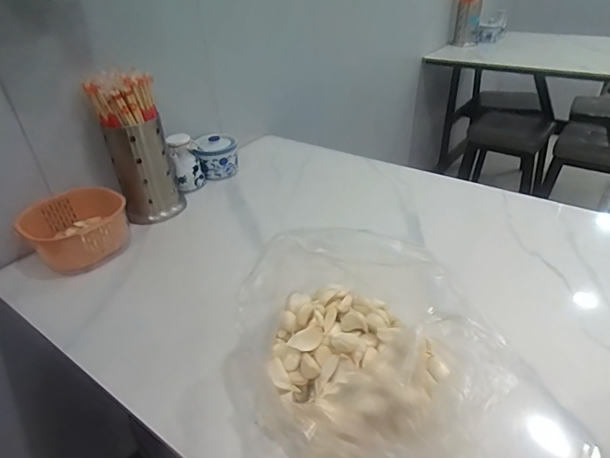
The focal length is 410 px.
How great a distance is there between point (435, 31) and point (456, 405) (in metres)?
1.681

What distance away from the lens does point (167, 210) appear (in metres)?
0.775

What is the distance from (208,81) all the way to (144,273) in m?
0.463

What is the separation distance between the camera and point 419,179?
845 mm

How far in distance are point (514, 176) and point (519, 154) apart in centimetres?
30.5

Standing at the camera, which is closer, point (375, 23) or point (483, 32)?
point (375, 23)

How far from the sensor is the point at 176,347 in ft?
1.737

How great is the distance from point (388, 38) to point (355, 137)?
0.354 metres

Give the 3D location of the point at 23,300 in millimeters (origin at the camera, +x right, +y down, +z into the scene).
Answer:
(-417, 105, 615)

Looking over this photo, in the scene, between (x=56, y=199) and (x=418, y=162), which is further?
(x=418, y=162)

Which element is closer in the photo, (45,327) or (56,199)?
(45,327)

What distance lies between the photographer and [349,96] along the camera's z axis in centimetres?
140.1

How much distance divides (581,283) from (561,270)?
0.032 meters

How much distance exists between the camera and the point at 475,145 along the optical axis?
6.548ft

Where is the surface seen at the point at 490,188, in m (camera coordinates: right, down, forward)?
(0.362, -0.078, 0.809)

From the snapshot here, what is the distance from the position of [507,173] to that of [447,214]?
1.729m

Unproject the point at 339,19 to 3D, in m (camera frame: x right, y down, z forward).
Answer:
(0.102, -0.619, 1.224)

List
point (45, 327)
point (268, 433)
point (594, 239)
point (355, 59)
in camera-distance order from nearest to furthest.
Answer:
point (268, 433) → point (45, 327) → point (594, 239) → point (355, 59)

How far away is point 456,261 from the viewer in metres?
0.611

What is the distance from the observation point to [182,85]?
0.841 m

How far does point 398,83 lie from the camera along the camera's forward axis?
158.4cm

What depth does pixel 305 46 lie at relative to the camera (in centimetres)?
114.2

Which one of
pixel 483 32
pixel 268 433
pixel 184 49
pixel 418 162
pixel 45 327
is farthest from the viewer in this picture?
pixel 418 162
